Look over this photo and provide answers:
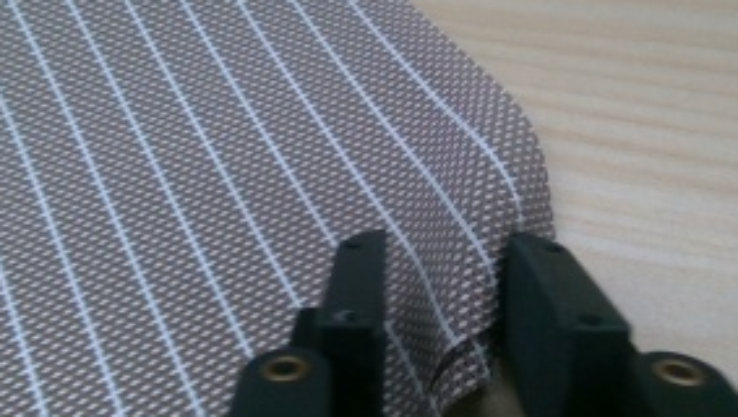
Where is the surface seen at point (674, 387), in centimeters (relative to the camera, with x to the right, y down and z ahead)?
(3.4, 2.0, 6.1)

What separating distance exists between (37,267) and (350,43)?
0.291ft

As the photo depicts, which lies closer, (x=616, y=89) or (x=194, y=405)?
(x=194, y=405)

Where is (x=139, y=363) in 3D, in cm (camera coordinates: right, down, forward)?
(-3.9, 2.6, 9.7)

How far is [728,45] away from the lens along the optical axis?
0.480 feet

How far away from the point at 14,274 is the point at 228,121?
0.05 meters

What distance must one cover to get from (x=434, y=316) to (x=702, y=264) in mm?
64

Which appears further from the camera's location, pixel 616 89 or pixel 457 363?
pixel 616 89

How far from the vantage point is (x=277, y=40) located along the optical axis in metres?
0.15

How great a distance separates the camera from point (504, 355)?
0.09 meters

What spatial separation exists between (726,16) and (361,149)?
10.9 cm

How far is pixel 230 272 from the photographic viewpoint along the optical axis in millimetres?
106

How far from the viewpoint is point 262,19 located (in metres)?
0.16

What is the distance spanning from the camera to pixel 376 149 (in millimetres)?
124

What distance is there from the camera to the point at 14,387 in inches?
3.76

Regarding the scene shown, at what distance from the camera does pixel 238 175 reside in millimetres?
122
